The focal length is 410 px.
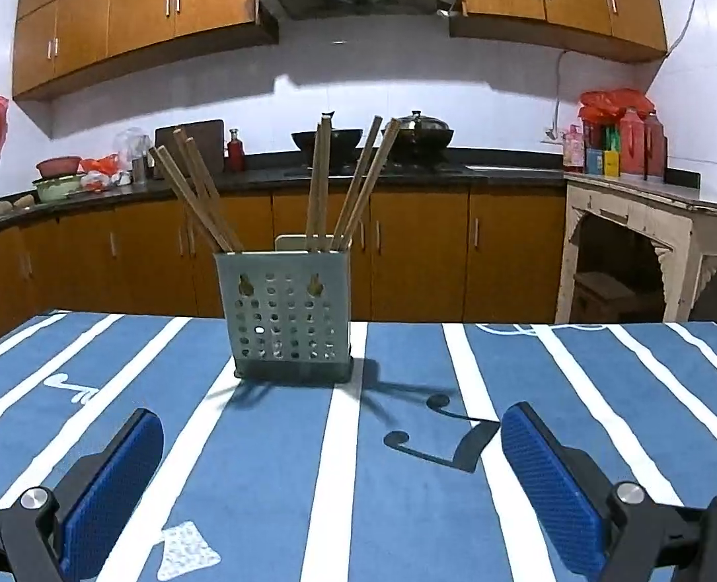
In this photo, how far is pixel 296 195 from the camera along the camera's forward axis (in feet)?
4.987

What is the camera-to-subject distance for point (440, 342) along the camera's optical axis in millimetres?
509

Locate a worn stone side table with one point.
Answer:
[696, 232]

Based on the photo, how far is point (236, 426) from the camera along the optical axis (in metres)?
0.349

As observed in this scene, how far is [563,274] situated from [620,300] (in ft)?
1.243

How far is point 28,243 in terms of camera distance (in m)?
1.402

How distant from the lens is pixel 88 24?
144.2 centimetres

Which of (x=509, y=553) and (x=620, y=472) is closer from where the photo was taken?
(x=509, y=553)

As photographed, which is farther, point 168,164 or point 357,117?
point 357,117

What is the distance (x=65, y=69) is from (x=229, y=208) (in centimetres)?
136.6

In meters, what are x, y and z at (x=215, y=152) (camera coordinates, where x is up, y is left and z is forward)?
(0.737, 0.746, 1.977)

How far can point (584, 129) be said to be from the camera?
177.5 centimetres

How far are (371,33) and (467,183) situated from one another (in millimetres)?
1016

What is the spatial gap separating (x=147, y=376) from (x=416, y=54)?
197.6 centimetres

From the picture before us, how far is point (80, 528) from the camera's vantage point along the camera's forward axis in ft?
0.188

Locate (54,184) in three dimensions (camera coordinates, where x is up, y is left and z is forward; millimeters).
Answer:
(615, 1719, 1792)

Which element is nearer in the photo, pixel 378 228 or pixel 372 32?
pixel 378 228

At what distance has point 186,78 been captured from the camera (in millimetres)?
1888
